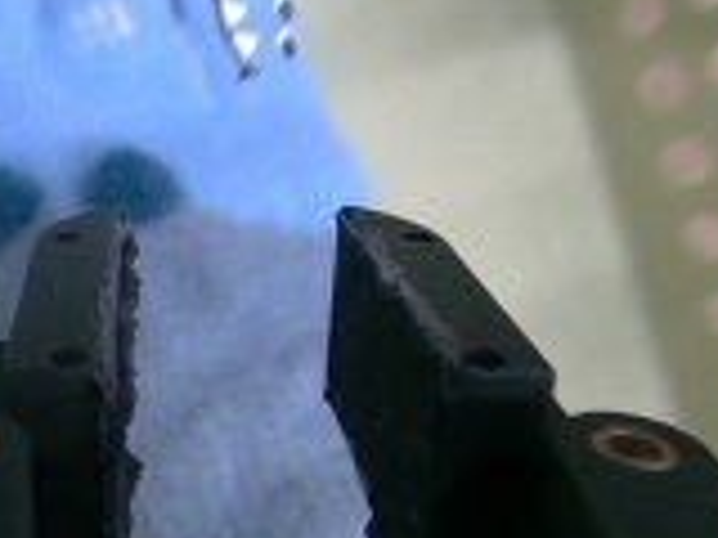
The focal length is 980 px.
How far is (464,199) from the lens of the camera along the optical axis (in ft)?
0.663

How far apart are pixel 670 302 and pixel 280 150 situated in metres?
0.098

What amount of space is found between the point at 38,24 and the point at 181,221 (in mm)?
38

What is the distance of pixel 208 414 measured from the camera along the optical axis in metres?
0.135

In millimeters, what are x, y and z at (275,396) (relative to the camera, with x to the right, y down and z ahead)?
(-12, 18, 136)

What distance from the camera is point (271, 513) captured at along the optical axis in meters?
0.135

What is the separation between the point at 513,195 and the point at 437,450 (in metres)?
0.136

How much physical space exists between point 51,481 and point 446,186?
13.6cm

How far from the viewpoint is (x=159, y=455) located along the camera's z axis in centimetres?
13.1

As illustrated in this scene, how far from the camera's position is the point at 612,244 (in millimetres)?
219

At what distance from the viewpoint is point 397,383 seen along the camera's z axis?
8.6 cm

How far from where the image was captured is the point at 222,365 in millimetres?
135

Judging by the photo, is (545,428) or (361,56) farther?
(361,56)

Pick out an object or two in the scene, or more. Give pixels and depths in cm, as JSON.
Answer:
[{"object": "glove", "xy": [96, 141], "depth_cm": 13.9}]

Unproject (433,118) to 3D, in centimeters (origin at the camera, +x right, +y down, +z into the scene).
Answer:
(1.4, -3.0, 20.0)

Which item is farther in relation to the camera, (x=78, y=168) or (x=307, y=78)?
(x=307, y=78)

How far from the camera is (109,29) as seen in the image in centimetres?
14.5

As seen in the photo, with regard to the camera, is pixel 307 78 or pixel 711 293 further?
pixel 711 293
